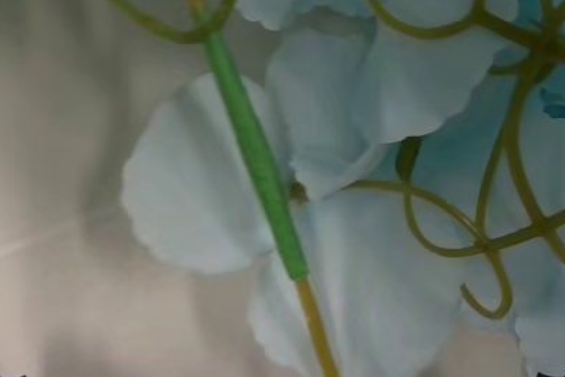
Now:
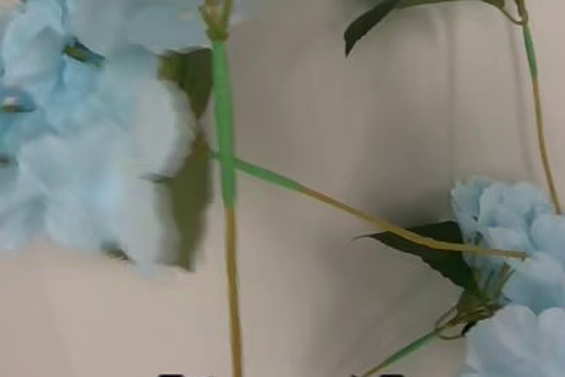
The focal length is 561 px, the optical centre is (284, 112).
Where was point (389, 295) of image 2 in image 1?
out of view
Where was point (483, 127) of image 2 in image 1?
out of view
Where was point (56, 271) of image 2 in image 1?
out of view
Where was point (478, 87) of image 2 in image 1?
out of view
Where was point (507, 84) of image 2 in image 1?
out of view
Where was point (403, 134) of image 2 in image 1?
out of view
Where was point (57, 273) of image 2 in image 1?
out of view
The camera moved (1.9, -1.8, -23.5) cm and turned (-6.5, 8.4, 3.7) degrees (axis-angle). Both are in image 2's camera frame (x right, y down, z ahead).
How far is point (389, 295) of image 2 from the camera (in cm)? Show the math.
Match in image 1: out of view, so can't triangulate
Estimated depth ≈ 39.7 cm
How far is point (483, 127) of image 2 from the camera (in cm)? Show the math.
Match in image 1: out of view, so can't triangulate
Estimated depth ≈ 40.5 cm
